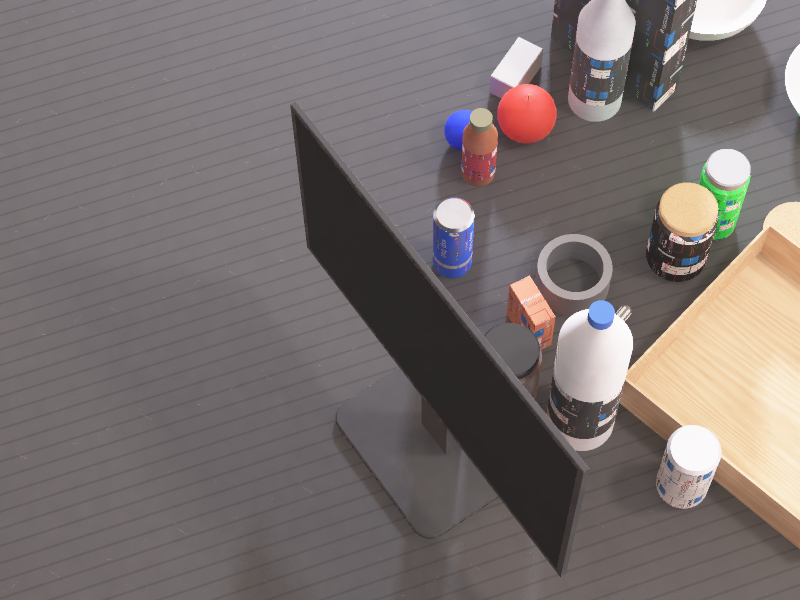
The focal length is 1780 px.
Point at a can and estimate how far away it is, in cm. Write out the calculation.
Location: (453, 237)
Endpoints: (433, 237), (472, 237)
Span in the image = 472 - 433 = 39 px
Actual span ≈ 5.1 cm
Distance from the camera = focal length · actual span / span in the image = 1780 · 5.1 / 39 = 232.8 cm
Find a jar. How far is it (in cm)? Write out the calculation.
Location: (682, 232)
Endpoints: (652, 224), (712, 239)
Span in the image = √((712 - 652)² + (239 - 224)²) = 62 px
Actual span ≈ 8.0 cm
Distance from the camera = focal length · actual span / span in the image = 1780 · 8.0 / 62 = 229.7 cm
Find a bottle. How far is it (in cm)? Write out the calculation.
Location: (479, 148)
Endpoints: (462, 146), (496, 148)
Span in the image = √((496 - 462)² + (148 - 146)²) = 34 px
Actual span ≈ 4.6 cm
Distance from the camera = focal length · actual span / span in the image = 1780 · 4.6 / 34 = 240.8 cm
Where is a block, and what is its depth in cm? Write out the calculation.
Location: (516, 67)
Endpoints: (498, 96), (534, 45)
Span in the image = √((534 - 498)² + (96 - 45)²) = 62 px
Actual span ≈ 8.8 cm
Distance from the camera = focal length · actual span / span in the image = 1780 · 8.8 / 62 = 252.6 cm
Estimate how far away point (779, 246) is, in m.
2.373
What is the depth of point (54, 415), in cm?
232.0
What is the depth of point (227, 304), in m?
2.391
